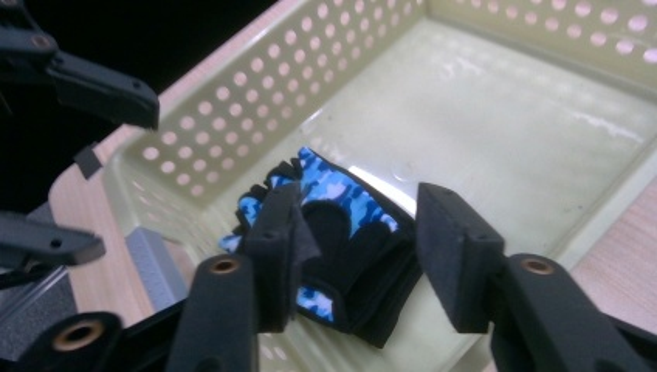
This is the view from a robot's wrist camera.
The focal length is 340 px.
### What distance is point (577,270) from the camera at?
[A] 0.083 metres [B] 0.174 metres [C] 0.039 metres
B

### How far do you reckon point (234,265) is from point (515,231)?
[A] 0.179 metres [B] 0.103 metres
A

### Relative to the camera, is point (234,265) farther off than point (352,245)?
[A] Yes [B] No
B

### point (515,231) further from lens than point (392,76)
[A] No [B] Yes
A

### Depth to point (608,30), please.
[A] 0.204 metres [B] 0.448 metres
A

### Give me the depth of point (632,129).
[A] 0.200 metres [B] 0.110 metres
A

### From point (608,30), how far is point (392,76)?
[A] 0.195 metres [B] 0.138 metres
B

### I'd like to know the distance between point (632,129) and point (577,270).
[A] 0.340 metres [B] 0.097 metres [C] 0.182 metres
B

